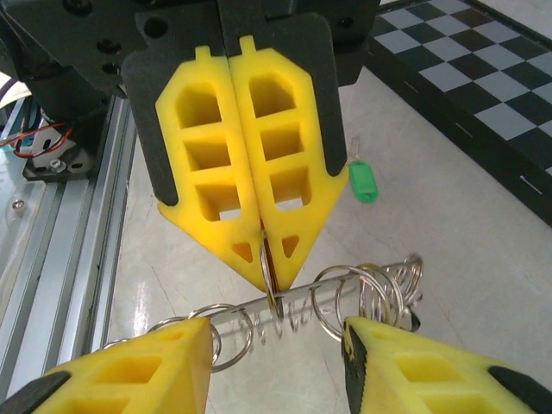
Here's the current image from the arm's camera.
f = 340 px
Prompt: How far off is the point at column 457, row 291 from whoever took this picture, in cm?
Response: Estimated at 26.6 cm.

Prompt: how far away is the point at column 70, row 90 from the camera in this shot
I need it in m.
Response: 0.332 m.

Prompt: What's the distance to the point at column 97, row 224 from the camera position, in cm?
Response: The depth is 30.3 cm.

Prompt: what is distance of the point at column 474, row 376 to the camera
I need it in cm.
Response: Approximately 6.1 cm.

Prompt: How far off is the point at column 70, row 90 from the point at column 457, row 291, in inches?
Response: Roughly 15.6 in in a straight line.

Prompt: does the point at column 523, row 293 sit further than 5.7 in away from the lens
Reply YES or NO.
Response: YES

